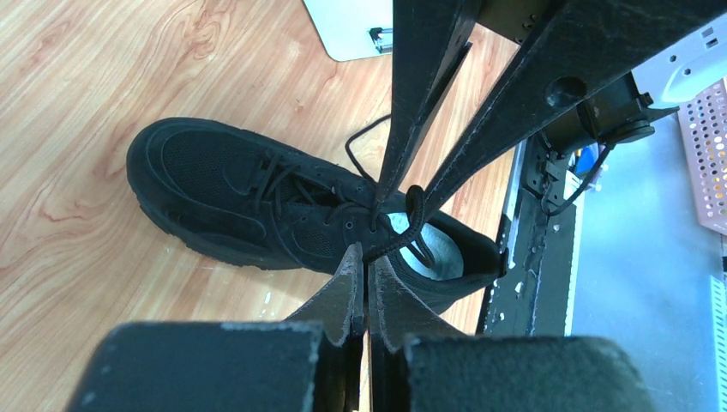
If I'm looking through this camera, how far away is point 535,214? about 472 mm
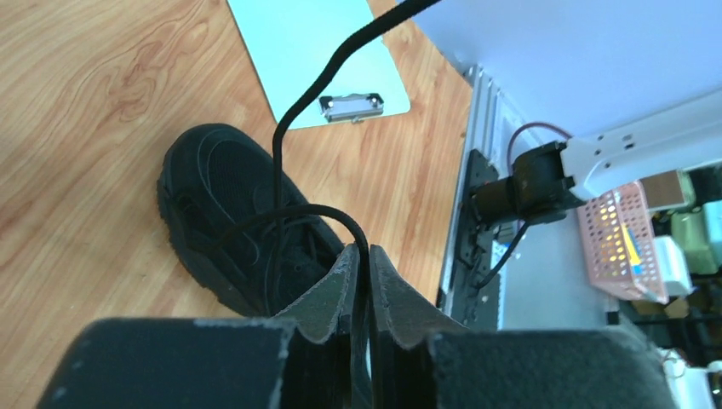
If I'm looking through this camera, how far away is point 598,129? about 757 mm
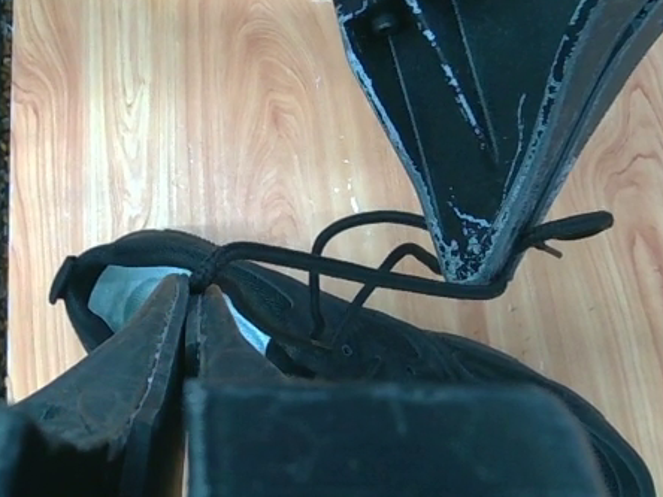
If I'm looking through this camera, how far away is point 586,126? about 162 mm
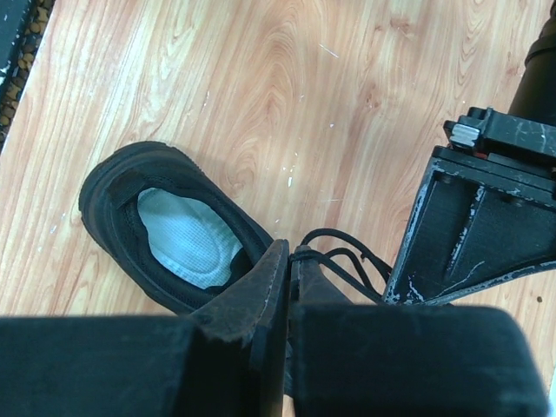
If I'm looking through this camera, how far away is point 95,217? about 237 mm
